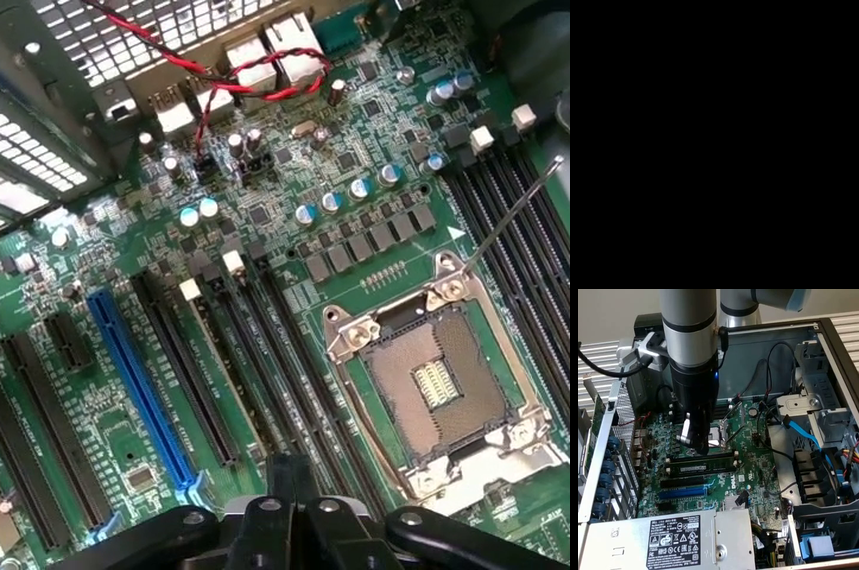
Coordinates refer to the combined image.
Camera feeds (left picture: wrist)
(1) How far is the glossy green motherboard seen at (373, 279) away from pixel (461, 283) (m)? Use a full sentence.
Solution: The distance from the glossy green motherboard seen at (373, 279) to pixel (461, 283) is 0.038 meters.
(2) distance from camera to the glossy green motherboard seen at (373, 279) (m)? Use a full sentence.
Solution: The camera sees the glossy green motherboard seen at (373, 279) at a depth of 0.211 meters.
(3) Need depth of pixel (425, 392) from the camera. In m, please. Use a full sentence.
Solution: In camera coordinates, pixel (425, 392) has a depth of 0.211 meters.
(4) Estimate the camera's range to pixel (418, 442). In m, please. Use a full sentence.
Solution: The depth of pixel (418, 442) is 0.208 meters.
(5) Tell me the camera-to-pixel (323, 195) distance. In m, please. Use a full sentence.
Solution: The distance between the lens and pixel (323, 195) is 0.211 meters.
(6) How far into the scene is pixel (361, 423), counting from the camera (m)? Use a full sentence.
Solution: Pixel (361, 423) sits 0.207 meters from the camera.
